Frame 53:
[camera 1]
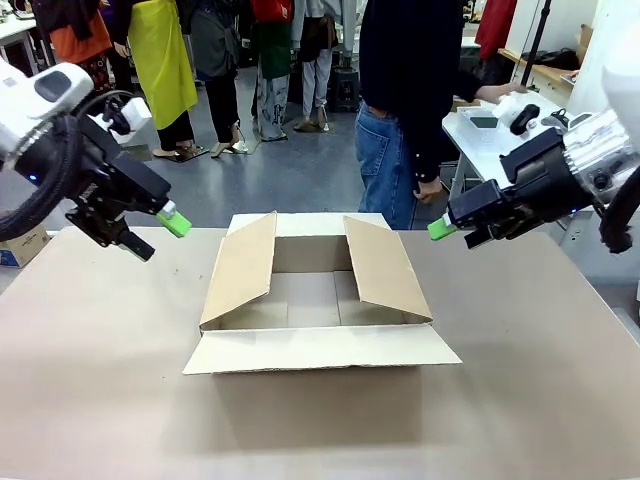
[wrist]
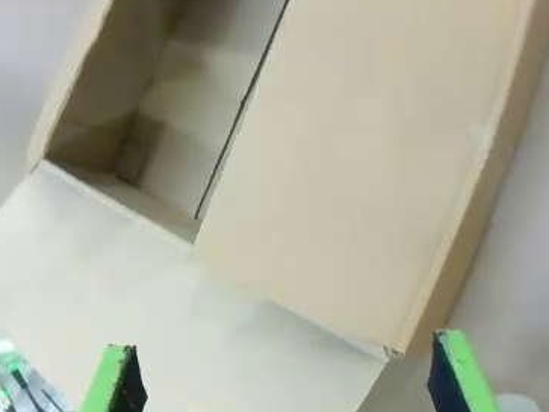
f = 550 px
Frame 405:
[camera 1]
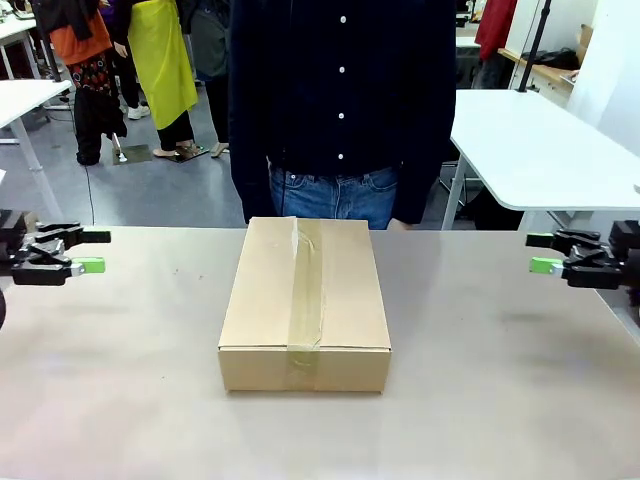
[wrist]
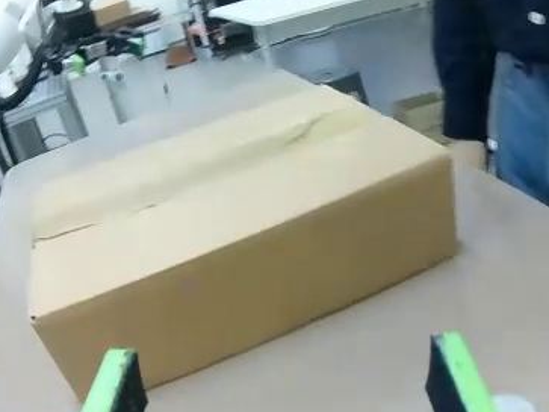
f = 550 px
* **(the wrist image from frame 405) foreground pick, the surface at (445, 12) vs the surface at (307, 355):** The surface at (307, 355)
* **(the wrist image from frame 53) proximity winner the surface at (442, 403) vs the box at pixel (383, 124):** The surface at (442, 403)
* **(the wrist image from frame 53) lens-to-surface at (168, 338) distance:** 32.1 centimeters
